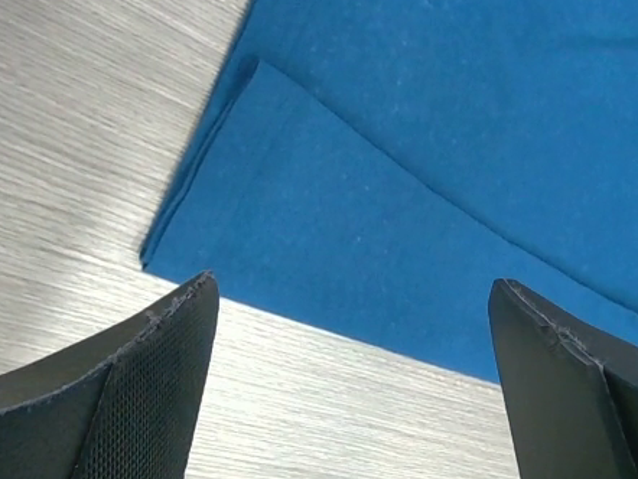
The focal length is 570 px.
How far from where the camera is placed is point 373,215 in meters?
0.313

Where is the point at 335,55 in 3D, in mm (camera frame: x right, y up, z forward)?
(9, 92, 281)

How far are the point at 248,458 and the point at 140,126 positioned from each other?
0.192 m

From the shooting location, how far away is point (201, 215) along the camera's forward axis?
0.911ft

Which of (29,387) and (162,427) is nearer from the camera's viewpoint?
(29,387)

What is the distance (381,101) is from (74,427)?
24.9 centimetres

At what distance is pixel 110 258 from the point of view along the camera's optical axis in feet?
0.895

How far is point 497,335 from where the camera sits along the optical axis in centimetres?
13.8

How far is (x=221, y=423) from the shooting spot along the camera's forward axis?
318 mm

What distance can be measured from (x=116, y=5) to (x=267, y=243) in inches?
5.06

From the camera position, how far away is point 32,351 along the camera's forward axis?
273 mm

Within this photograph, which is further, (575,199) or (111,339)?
(575,199)

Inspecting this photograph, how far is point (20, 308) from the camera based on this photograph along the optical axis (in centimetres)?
26.6

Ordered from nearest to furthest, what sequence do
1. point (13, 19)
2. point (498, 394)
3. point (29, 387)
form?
point (29, 387) < point (13, 19) < point (498, 394)

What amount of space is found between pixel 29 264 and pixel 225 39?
5.24 inches

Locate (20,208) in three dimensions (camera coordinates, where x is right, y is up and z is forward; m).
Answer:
(-0.127, 0.014, 0.254)

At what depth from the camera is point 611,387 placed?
0.248 ft

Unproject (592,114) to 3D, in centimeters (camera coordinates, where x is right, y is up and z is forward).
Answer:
(17.7, 8.0, 34.7)

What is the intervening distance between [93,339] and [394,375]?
0.892 feet

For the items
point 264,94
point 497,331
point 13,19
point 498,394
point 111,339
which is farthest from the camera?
point 498,394

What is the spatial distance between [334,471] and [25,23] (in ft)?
0.946

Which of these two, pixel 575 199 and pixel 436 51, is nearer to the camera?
pixel 436 51

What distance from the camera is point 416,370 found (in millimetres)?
355
